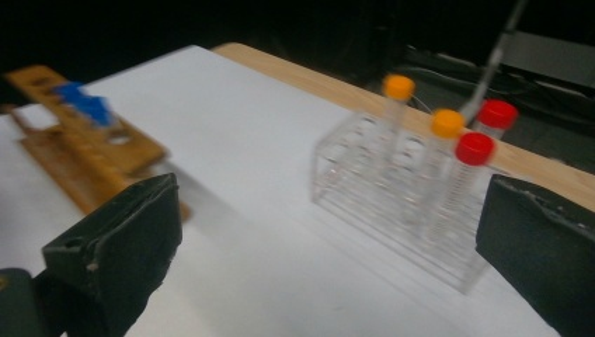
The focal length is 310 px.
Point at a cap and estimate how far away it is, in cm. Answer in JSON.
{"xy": [476, 146], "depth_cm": 17.7}
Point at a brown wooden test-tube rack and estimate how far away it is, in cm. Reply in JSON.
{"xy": [93, 164], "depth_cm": 32.5}
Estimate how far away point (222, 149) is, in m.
0.372
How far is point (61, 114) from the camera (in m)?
0.273
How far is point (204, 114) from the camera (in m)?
0.428
